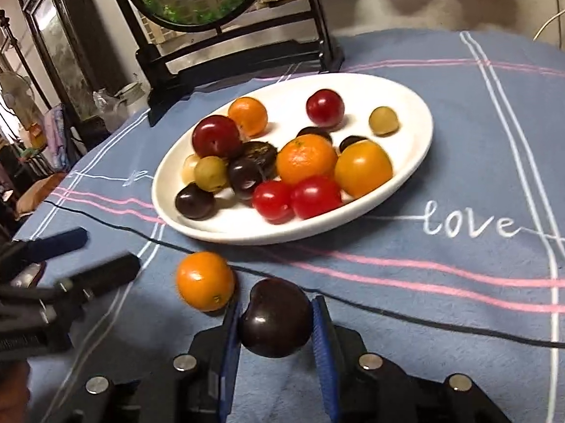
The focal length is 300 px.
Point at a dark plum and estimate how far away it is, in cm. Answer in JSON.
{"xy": [276, 318], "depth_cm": 10.2}
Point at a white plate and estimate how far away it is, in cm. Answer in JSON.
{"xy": [414, 126], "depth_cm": 21.4}
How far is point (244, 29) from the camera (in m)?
0.394
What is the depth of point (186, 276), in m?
0.173
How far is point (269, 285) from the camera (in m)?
0.114
